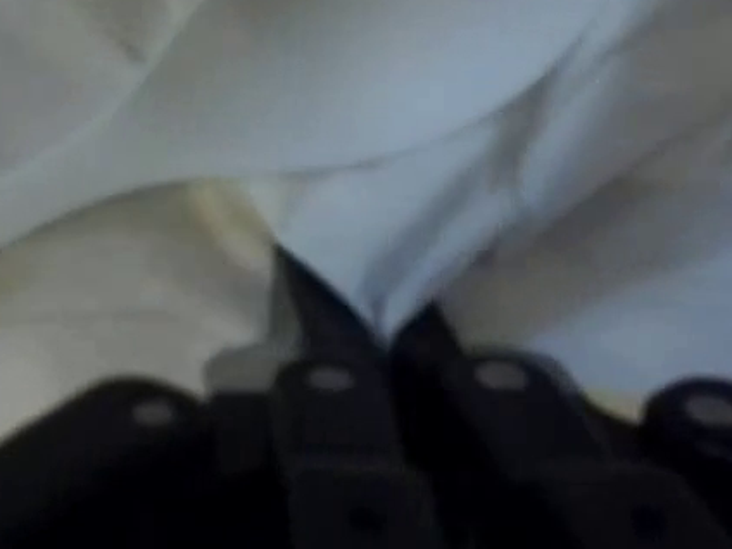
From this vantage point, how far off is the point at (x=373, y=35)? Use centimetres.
15.3 cm.
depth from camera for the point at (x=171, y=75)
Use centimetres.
It's about 15.4 cm away.
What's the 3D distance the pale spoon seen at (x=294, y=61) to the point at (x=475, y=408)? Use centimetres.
That's roughly 5.0 cm.
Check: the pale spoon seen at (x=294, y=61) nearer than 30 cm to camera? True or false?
True.
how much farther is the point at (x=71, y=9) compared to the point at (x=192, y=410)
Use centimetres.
2.7 cm, approximately.
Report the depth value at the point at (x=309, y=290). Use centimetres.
Its depth is about 15.4 cm.
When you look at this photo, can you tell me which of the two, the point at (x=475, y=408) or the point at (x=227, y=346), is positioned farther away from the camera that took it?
Looks like the point at (x=227, y=346).
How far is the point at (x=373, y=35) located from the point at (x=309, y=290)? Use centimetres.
About 3.2 cm.
